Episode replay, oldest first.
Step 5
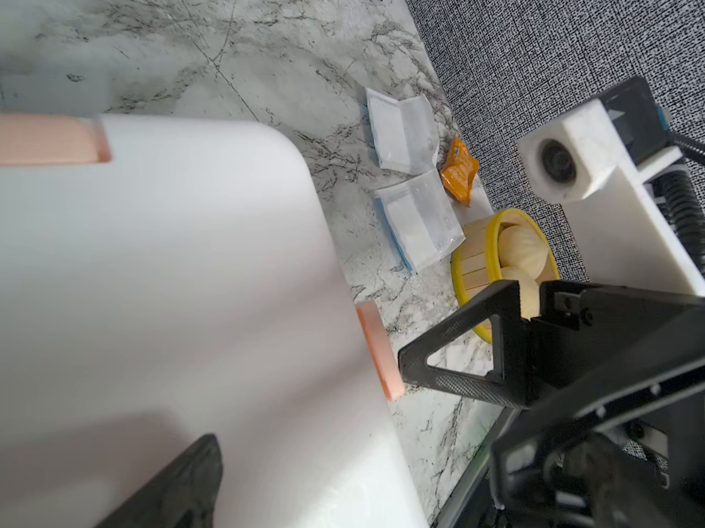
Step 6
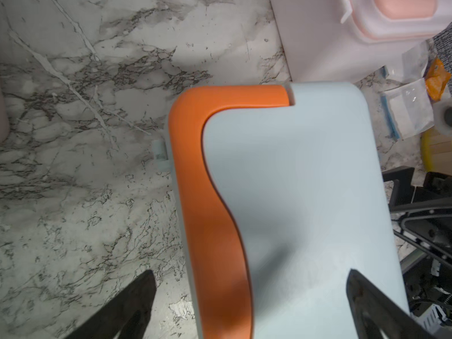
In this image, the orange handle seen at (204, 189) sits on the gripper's left.
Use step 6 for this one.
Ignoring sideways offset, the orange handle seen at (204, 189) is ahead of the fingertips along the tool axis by 1.2 in.
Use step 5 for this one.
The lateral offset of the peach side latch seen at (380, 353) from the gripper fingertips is 0.2 in left.
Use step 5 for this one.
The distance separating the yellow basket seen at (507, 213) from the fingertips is 15.9 in.
